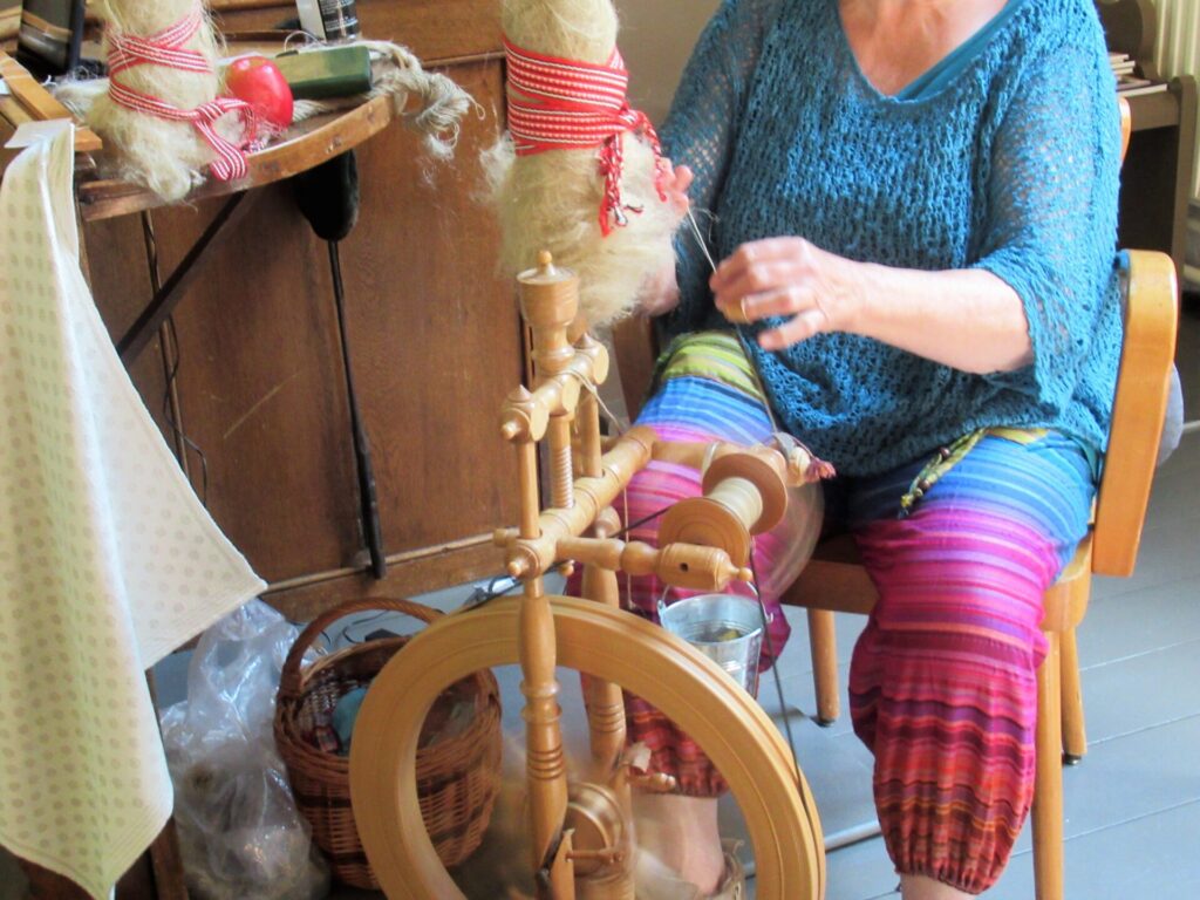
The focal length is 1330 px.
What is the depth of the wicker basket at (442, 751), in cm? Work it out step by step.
Edge pixels: (376, 597), (376, 889)
Physical size ~ 33.1 cm
Size in the image = 889 - 597 = 292 px
Depth = focal length * physical size / size in the image = 1330 * 33.1 / 292 = 150.8 cm
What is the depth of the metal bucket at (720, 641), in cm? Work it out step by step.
Edge pixels: (658, 603), (757, 678)
Physical size ~ 10.7 cm
Size in the image = sqrt((757 - 658)**2 + (678 - 603)**2) = 124 px
Depth = focal length * physical size / size in the image = 1330 * 10.7 / 124 = 114.8 cm
